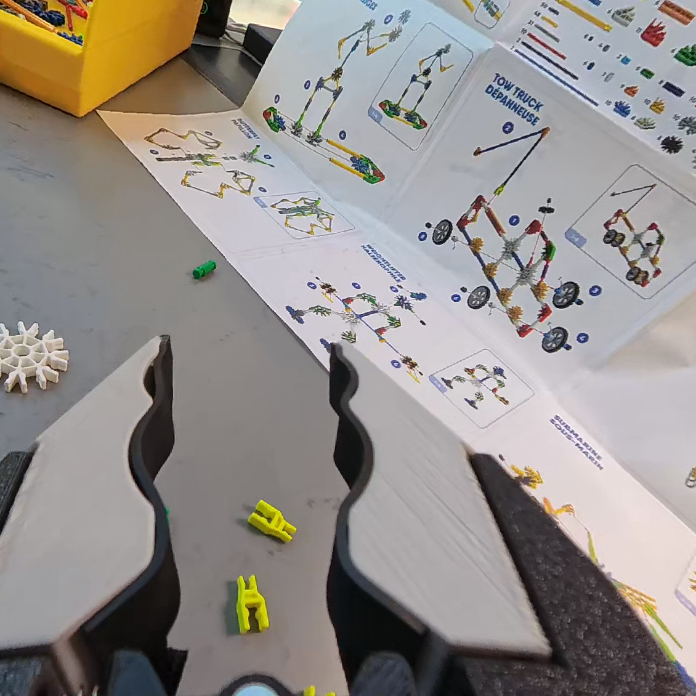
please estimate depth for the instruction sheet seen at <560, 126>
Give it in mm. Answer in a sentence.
The scene depth at the instruction sheet seen at <560, 126> is 355 mm.
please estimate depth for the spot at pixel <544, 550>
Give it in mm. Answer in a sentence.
The scene depth at the spot at pixel <544, 550> is 79 mm.
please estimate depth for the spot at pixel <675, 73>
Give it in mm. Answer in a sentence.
The scene depth at the spot at pixel <675, 73> is 328 mm.
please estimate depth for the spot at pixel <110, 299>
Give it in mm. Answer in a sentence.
The scene depth at the spot at pixel <110, 299> is 249 mm.
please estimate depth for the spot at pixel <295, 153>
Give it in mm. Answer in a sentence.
The scene depth at the spot at pixel <295, 153> is 456 mm.
